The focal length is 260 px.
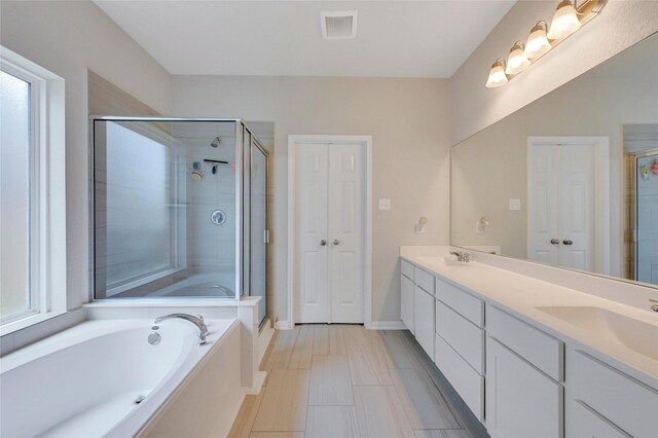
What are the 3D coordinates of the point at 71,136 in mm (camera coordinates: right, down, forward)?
(-1544, -496, 1571)

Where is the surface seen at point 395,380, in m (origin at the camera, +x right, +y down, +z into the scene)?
(0.47, 1.14, 1.85)

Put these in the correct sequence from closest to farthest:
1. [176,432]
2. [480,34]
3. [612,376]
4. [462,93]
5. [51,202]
[612,376] → [176,432] → [51,202] → [480,34] → [462,93]

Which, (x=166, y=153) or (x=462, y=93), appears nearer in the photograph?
(x=166, y=153)

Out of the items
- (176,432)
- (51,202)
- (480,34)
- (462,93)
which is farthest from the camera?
(462,93)

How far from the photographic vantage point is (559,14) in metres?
1.32

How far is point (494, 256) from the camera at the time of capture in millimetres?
2029

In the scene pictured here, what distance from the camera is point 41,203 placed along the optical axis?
1490mm

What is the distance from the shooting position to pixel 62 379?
126cm

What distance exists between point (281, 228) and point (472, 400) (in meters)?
1.98

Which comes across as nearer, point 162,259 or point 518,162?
point 518,162

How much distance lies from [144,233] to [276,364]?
1441 mm

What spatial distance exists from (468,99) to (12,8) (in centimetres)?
299

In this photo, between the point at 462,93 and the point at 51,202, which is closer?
the point at 51,202

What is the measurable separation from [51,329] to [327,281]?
201cm

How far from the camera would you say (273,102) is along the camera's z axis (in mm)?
2635

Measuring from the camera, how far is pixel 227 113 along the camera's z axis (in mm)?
2629

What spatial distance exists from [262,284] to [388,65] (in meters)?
2.38

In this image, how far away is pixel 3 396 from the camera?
41.6 inches

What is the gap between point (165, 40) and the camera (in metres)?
2.12

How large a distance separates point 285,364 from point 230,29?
261 centimetres

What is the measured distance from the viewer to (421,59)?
234 cm

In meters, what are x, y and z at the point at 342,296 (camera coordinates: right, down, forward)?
(0.15, 0.82, 2.76)
